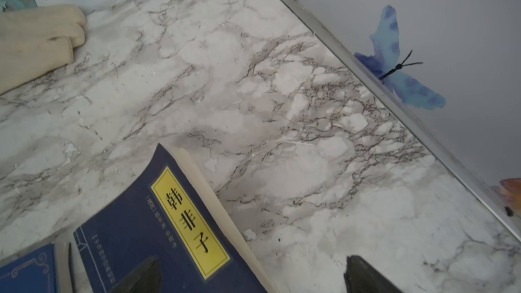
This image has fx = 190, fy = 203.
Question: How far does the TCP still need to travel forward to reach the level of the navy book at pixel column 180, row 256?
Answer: 4.5 centimeters

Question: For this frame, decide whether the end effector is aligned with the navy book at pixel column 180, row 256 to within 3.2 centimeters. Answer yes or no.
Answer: no

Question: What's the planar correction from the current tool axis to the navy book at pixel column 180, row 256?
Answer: 5.6 centimeters left, 4.9 centimeters down

